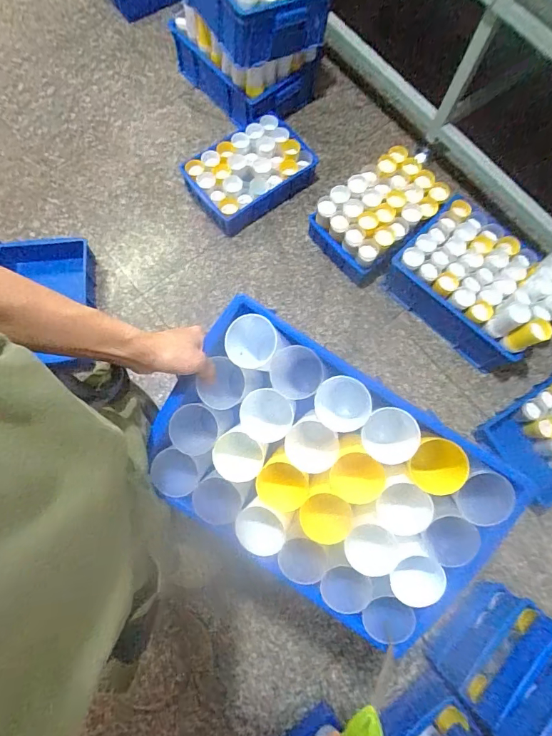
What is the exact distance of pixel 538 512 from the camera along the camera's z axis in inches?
46.48

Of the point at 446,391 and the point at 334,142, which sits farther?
the point at 334,142

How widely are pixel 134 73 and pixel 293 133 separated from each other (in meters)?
0.73

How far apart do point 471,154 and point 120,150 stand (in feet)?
4.01

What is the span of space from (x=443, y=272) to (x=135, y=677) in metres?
1.37

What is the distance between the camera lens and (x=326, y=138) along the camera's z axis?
154.0 centimetres

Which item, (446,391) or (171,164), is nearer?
(446,391)

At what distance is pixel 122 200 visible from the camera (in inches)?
57.86

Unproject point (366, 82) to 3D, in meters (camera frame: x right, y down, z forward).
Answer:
(0.333, -1.055, 1.555)

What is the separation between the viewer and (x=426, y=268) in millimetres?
1218

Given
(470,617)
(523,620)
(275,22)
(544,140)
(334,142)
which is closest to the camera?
(523,620)

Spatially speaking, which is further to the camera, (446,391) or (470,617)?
(446,391)

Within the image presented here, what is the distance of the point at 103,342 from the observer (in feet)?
1.39

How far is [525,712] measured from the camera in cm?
80.6

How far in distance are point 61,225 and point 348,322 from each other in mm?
1025

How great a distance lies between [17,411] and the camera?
0.22m

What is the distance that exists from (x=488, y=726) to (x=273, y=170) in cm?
155.1

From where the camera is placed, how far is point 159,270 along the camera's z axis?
1411 mm

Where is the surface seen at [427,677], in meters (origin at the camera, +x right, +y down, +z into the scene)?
(0.383, 0.781, 1.064)

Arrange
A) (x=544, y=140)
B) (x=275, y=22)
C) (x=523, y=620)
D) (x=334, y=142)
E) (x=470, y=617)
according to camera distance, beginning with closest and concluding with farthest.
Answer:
(x=523, y=620)
(x=470, y=617)
(x=275, y=22)
(x=544, y=140)
(x=334, y=142)

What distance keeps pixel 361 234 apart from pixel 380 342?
34.0cm

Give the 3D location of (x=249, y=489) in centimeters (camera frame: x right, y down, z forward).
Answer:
(-3.5, 15.9, 55.0)

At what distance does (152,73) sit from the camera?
1.63 m
